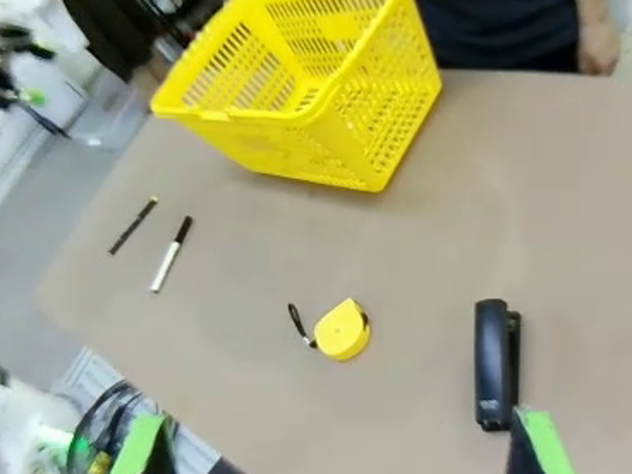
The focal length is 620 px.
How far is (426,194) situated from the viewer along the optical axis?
29.16 inches

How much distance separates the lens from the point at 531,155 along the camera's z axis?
0.68m

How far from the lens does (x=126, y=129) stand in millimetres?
3533

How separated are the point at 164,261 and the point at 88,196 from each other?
8.828 feet

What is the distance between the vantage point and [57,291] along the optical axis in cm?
112.7

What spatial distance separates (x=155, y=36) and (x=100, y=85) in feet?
5.80

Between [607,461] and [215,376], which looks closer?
[607,461]

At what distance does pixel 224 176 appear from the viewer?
1009 millimetres

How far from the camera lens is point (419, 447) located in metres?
0.57

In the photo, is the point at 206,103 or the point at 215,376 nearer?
the point at 215,376

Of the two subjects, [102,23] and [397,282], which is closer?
[397,282]

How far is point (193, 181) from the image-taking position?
1.06 meters

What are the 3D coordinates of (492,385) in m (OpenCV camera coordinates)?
(0.153, 0.130, 0.517)

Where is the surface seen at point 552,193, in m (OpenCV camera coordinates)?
(0.255, -0.047, 0.639)

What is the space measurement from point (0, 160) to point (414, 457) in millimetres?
4479

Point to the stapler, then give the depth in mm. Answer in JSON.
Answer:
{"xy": [495, 361], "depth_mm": 523}

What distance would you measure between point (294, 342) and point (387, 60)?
35.0 cm

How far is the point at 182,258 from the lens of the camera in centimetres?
95.2
